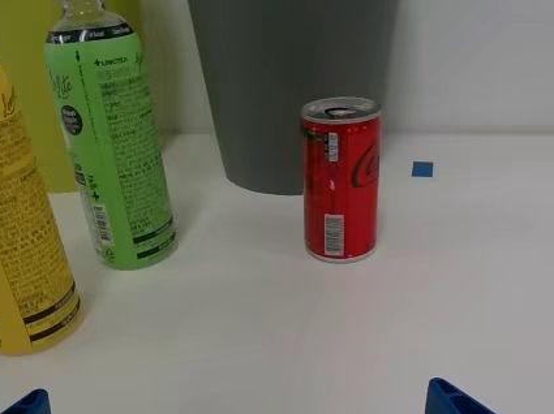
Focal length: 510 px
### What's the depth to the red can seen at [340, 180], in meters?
It's about 0.328 meters away.

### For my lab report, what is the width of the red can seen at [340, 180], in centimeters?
Around 4.9 centimeters, I'd say.

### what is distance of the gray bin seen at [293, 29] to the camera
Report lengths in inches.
That's 15.2 inches.

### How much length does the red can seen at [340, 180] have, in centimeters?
Maybe 11.2 centimeters.

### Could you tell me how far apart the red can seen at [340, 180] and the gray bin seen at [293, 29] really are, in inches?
Just about 5.4 inches.

